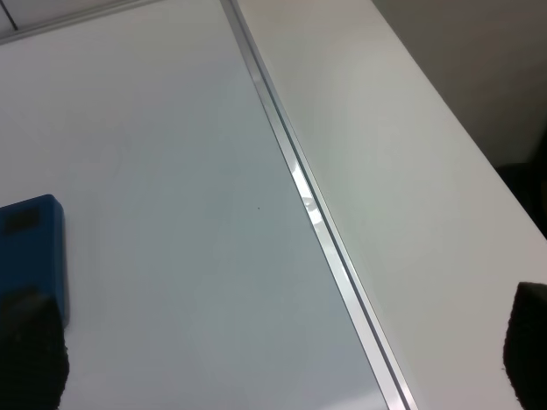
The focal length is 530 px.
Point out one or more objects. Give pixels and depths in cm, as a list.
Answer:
- eraser (28, 248): 40.5 cm

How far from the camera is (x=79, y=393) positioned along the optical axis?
35.7 centimetres

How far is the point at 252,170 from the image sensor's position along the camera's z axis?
0.467m

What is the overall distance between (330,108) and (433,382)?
0.270 meters

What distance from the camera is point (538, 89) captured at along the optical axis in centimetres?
96.4

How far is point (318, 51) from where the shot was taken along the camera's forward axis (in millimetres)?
566

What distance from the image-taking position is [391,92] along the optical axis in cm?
51.8

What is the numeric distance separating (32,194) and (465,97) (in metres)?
0.753

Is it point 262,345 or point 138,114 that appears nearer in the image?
point 262,345

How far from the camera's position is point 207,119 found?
1.678ft

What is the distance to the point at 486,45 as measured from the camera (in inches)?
33.69

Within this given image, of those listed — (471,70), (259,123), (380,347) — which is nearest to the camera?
(380,347)

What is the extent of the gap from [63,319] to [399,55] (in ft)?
1.315

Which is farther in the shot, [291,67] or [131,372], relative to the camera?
[291,67]

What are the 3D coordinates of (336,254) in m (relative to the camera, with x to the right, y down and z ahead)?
(0.048, 0.038, 0.408)

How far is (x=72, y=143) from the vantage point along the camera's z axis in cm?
50.6

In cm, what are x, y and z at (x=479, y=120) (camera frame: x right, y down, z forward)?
(38.4, -15.8, 100.3)

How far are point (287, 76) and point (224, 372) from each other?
310mm
